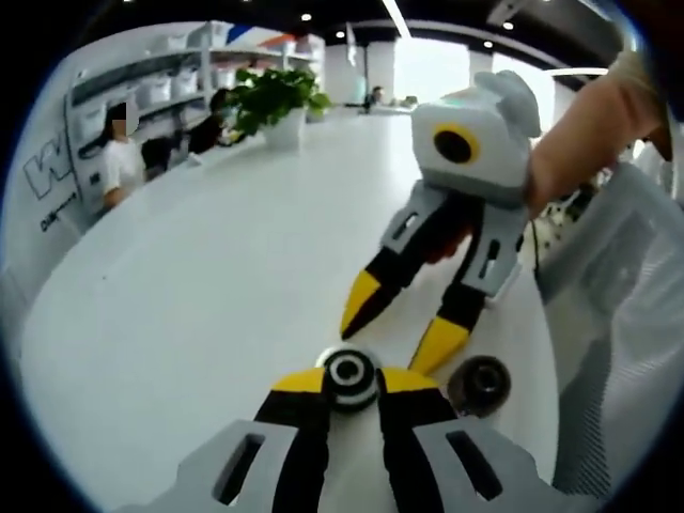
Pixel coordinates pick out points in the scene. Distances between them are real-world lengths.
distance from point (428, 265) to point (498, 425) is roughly 16.1cm
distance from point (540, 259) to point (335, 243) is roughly 26.3cm
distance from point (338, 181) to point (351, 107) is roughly 174.4cm
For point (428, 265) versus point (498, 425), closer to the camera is point (498, 425).
